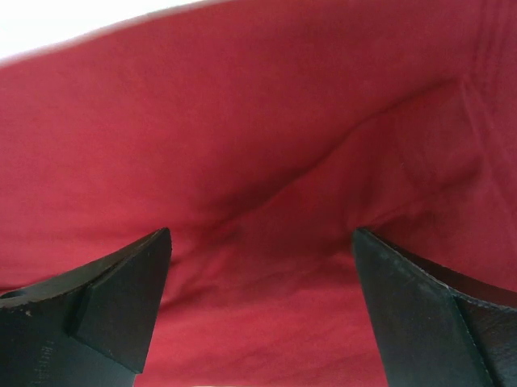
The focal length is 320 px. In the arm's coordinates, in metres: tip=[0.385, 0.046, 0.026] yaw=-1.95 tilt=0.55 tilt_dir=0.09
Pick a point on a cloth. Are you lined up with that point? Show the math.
Cloth: at (262, 128)
Where the gripper would land: (269, 223)
Offset right in the picture ≈ -0.002 m
Offset up in the picture ≈ 0.049 m
Picture right, in the arm's axes = (cos(yaw), sin(yaw)) = (cos(-1.95), sin(-1.95)) = (-0.370, -0.929)
Picture up, in the arm's axes = (-sin(yaw), cos(yaw)) = (0.929, -0.370)
Move = offset right × picture right + offset up × picture up = -0.002 × (-0.370, -0.929) + 0.049 × (0.929, -0.370) = (0.046, -0.016) m
Target = tip + move = (0.385, 0.046) + (0.046, -0.016) = (0.431, 0.030) m
Length of the move = √(0.046² + (-0.016)²) = 0.049 m
Lined up (within 0.02 m)? 0.049 ≥ 0.02, so no
